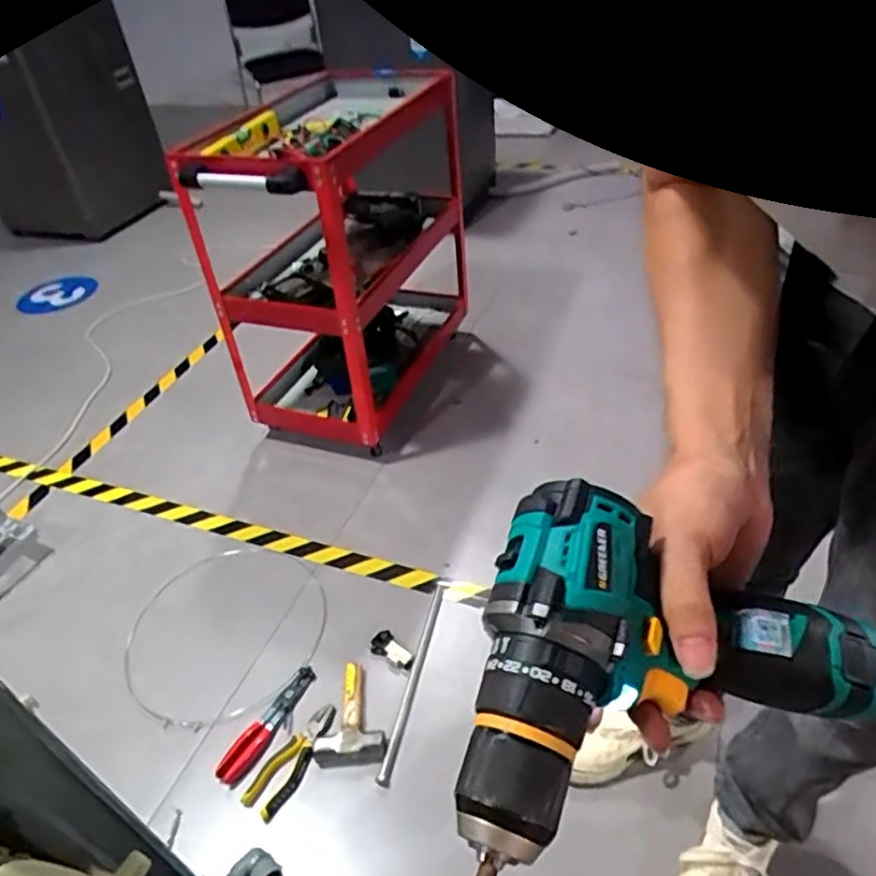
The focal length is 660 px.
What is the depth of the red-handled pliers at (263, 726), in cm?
112.0
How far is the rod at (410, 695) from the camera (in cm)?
116.7
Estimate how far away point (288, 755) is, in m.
1.06
